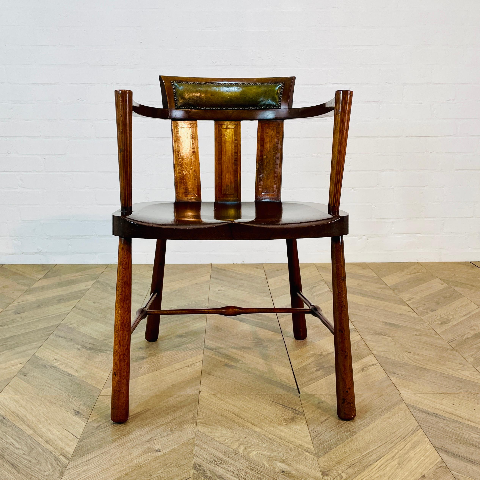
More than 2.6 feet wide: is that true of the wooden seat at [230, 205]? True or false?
false
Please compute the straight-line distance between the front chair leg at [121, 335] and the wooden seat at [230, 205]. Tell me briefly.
approx 1.4 feet
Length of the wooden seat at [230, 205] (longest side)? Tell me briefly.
Estimated 2.8 feet.
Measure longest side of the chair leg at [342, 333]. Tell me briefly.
Roughly 1.3 feet at its longest.
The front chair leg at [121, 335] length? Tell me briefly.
Maybe 1.3 feet.
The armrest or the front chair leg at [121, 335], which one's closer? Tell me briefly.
Should be the front chair leg.
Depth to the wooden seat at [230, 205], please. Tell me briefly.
5.7 feet or so.
